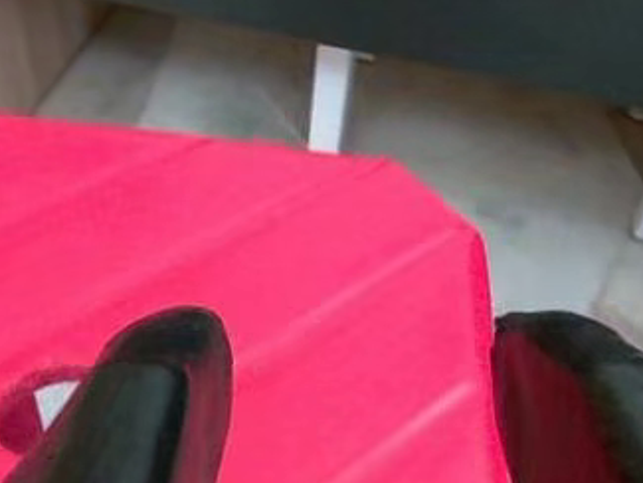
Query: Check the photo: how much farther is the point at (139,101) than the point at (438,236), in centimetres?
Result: 80.3 centimetres
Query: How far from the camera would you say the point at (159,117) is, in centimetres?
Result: 106.1 centimetres
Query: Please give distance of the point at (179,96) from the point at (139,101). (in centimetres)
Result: 5.5 centimetres
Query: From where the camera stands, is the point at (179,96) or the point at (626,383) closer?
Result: The point at (626,383)
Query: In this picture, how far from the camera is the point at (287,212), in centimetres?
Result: 27.6 centimetres
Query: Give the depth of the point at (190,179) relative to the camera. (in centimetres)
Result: 28.1 centimetres
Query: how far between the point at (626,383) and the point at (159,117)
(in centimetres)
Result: 103.5 centimetres
